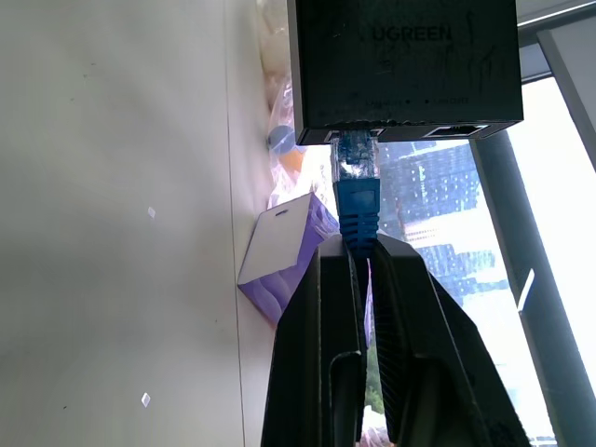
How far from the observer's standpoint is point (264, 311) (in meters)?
0.33

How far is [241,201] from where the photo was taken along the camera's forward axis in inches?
13.32

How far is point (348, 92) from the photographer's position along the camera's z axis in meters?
0.08

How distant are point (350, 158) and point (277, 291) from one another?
239 millimetres

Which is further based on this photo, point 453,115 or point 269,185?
point 269,185

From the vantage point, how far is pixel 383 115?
0.271ft

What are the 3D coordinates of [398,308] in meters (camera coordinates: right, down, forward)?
(0.019, 0.015, 0.066)

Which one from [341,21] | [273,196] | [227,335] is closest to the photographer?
[341,21]

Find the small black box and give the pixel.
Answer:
(402, 61)

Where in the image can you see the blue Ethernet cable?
(358, 206)

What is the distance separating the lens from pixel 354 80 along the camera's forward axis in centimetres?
8.3

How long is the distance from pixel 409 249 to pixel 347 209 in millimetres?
17

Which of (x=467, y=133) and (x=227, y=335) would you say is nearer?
(x=467, y=133)

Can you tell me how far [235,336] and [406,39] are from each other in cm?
23.8

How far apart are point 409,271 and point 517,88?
0.05 metres

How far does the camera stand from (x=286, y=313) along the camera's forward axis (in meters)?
0.07

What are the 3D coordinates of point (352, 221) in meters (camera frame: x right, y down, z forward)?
(0.015, -0.001, 0.090)

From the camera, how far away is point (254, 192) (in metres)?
0.38

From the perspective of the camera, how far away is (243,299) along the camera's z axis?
0.30 meters
